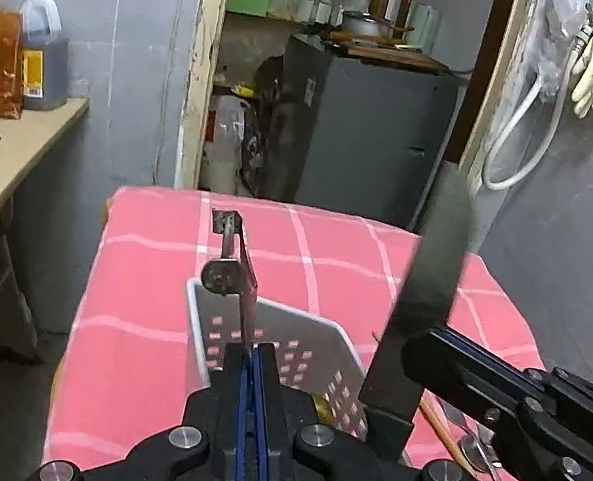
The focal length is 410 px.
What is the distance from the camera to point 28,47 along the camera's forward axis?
1.836 feet

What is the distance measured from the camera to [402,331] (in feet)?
0.430

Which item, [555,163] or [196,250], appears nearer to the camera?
[196,250]

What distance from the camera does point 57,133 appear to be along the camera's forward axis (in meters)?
0.587

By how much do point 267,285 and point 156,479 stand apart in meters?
0.324

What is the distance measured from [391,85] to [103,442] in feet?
4.059

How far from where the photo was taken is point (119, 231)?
0.381 meters

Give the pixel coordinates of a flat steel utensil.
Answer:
(245, 280)

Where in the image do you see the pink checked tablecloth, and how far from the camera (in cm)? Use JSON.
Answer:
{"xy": [134, 321], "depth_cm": 30.8}

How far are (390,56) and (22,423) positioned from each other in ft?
5.038

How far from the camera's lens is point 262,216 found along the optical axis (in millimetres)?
470

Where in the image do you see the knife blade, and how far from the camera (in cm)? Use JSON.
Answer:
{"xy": [435, 280], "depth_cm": 12.9}

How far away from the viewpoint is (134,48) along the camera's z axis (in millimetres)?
700

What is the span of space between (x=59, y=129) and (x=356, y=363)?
2.107ft

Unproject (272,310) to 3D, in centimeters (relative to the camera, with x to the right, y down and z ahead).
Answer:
(-1.0, 3.1, 17.9)

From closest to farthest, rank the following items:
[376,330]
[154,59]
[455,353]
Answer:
[455,353], [376,330], [154,59]

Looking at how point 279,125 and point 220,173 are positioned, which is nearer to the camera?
point 279,125

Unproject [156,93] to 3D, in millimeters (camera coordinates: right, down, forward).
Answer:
(-280, -302, 765)

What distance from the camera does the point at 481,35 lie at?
1.168 meters

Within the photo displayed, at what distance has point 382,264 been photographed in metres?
0.472

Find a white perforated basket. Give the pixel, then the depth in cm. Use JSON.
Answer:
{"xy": [308, 354], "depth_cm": 19.2}
